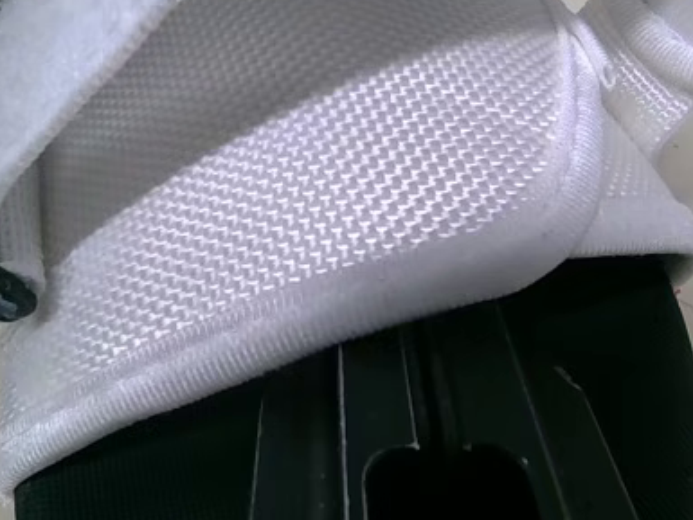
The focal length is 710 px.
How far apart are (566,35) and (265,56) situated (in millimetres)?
39

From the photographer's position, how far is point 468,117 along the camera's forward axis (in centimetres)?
7.7

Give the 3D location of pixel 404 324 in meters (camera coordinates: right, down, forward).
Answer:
(0.005, 0.006, 0.066)

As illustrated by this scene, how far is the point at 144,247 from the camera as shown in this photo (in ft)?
0.25

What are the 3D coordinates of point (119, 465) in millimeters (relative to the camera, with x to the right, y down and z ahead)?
(-25, 22, 77)

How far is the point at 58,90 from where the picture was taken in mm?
72

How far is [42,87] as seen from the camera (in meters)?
0.07

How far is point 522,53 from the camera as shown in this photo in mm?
84

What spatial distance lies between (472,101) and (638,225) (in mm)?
24

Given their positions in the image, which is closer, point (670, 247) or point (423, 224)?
point (423, 224)

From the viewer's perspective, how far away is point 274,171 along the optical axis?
0.07 metres

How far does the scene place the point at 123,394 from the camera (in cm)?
7.1

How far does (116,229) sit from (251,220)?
1.7 centimetres

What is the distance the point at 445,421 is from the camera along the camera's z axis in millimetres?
62

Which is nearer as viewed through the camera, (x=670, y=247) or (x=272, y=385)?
(x=272, y=385)

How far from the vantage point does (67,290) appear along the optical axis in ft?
0.26

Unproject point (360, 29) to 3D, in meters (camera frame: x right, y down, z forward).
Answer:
(0.002, -0.027, 0.081)

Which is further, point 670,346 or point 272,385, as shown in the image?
point 670,346
